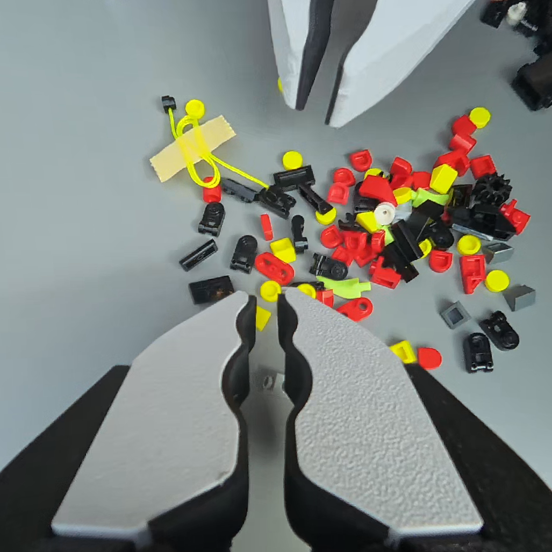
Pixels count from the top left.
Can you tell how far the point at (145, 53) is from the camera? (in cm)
21.0 cm
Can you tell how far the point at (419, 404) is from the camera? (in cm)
8.2 cm
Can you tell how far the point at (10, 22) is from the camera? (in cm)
21.9 cm
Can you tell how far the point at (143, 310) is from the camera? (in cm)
16.9 cm
